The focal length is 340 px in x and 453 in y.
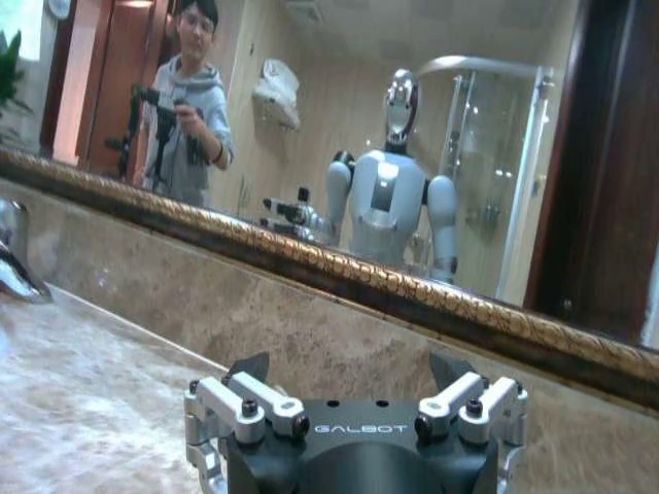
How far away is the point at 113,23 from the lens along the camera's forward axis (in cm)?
218.7

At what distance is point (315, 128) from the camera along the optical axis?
9.911ft

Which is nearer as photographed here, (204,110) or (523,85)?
(204,110)

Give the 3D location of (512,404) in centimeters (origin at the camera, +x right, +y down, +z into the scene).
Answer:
(8.5, 5.4, 15.8)

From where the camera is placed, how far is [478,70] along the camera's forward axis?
2044mm

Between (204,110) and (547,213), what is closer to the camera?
(547,213)

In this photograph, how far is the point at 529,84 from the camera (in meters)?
1.963

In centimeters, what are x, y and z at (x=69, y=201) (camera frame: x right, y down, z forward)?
(-50.6, -7.5, 63.4)

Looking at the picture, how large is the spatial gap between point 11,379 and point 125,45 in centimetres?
233.2

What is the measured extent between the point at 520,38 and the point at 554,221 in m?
1.366

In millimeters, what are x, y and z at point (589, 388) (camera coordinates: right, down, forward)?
(309, 122, 402)

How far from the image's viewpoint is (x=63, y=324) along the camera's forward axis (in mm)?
503

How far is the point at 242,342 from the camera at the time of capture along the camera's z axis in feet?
1.713

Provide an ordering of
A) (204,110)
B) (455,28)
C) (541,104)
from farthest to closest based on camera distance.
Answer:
(455,28)
(541,104)
(204,110)

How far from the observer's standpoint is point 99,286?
1.972ft

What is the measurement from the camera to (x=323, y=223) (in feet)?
4.364

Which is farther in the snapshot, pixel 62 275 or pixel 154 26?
pixel 154 26

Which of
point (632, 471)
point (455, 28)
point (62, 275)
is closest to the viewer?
point (632, 471)

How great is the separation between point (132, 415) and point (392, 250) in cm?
102.2

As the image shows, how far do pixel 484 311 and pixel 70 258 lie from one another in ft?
2.346

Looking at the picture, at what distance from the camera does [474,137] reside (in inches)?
91.37

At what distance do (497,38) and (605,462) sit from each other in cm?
244.6

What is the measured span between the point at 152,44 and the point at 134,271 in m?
1.980
